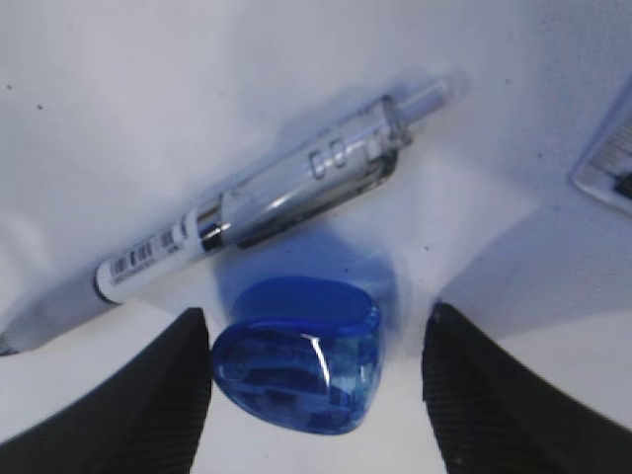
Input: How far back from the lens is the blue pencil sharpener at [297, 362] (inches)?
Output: ~4.4 in
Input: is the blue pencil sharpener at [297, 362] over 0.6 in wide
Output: yes
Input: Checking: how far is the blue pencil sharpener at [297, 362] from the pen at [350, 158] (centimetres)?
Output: ~5.0 cm
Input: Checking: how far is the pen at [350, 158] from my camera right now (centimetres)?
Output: ~9.5 cm
